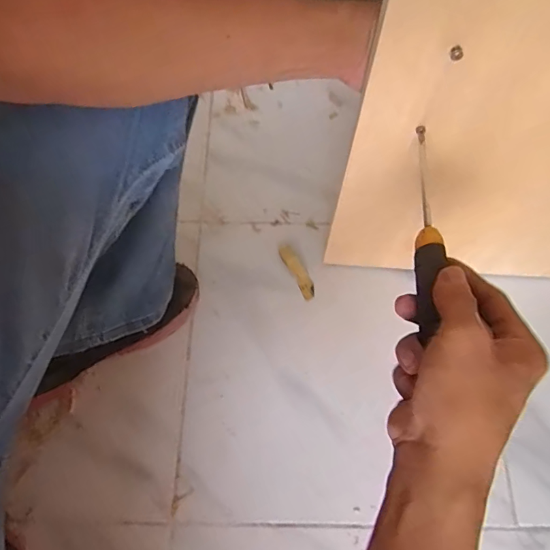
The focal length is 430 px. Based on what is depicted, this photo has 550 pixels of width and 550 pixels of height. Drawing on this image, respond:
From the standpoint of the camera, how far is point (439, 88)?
1.080 feet

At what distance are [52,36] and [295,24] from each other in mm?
158

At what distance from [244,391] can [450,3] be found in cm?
46.2

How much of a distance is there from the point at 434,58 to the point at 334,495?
1.526 ft

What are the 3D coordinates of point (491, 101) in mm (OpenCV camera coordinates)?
(174, -139, 348)

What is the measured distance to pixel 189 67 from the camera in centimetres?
28.3

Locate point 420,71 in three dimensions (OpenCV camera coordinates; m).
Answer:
(0.107, -0.150, 0.320)

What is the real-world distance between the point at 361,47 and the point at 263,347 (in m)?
0.38

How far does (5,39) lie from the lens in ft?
0.70

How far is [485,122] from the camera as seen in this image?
374 millimetres

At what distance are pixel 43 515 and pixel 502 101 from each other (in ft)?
2.12

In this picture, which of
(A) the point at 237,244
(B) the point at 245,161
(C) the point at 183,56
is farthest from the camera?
(B) the point at 245,161

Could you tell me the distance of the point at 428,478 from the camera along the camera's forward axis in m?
0.23

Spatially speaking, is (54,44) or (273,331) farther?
(273,331)

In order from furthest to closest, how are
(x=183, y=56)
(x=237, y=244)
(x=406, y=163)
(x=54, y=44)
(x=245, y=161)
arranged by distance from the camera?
1. (x=245, y=161)
2. (x=237, y=244)
3. (x=406, y=163)
4. (x=183, y=56)
5. (x=54, y=44)

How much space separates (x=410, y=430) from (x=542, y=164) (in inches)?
12.24

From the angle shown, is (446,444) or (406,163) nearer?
(446,444)

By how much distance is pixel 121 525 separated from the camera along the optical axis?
514 mm

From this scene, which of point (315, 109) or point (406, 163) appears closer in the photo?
point (406, 163)

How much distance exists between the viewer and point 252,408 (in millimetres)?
558

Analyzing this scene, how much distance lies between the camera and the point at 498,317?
0.28 m

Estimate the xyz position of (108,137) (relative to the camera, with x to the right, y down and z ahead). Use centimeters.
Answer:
(-12.6, -10.4, 32.9)

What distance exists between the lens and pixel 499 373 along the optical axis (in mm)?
228
